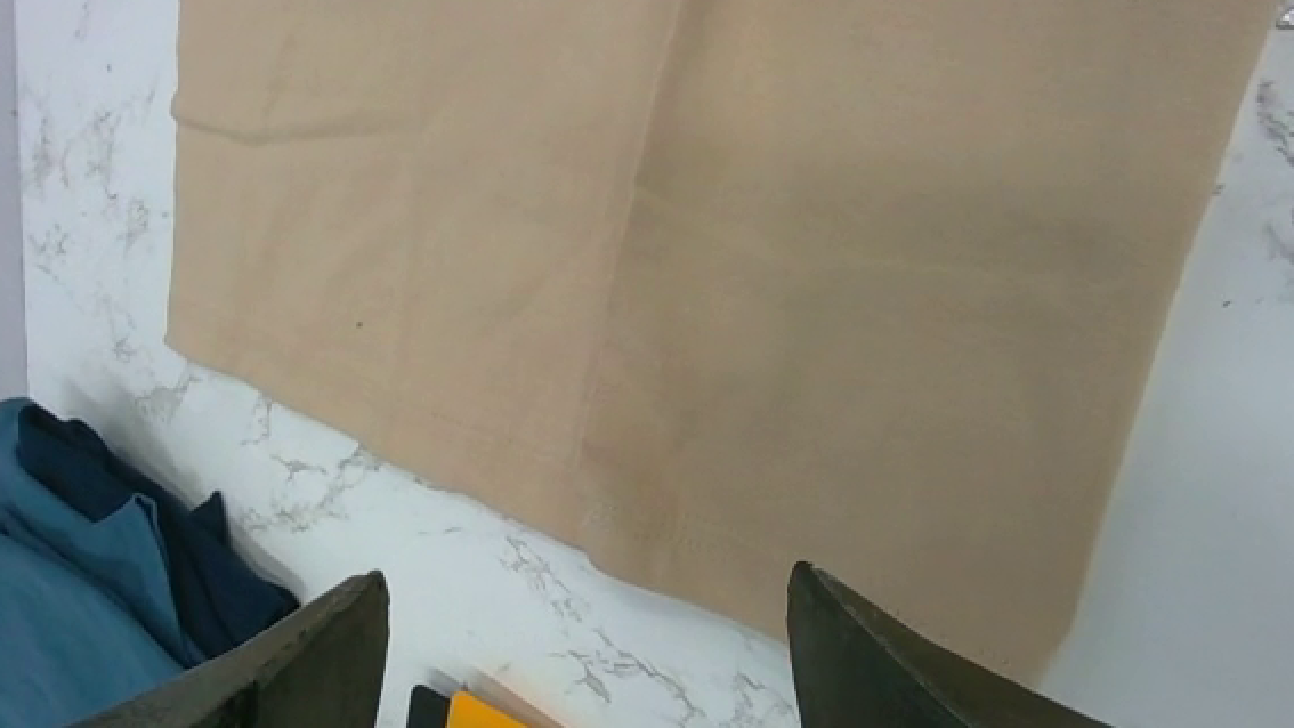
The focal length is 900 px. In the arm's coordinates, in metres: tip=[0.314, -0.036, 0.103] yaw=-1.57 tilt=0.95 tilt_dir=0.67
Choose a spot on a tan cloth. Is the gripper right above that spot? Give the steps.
Tan cloth: pixel (742, 254)
Where the gripper would land: (830, 503)
Gap right in the picture ≈ -0.026 m
Gap up in the picture ≈ 0.059 m
Picture right, in the arm's axes = (cos(yaw), sin(yaw)) = (cos(-1.57), sin(-1.57)) = (0.001, -1.000)
Picture up, in the arm's axes = (-sin(yaw), cos(yaw)) = (1.000, 0.001)
Move = gap right * picture right + gap up * picture up = -0.026 * (0.001, -1.000) + 0.059 * (1.000, 0.001) = (0.059, 0.026) m
New position = tip + move = (0.314, -0.036) + (0.059, 0.026) = (0.373, -0.010) m
Length of the move = sqrt(0.059^2 + 0.026^2) = 0.064 m
Lined up (within 0.02 m)? 0.064 >= 0.02, so no
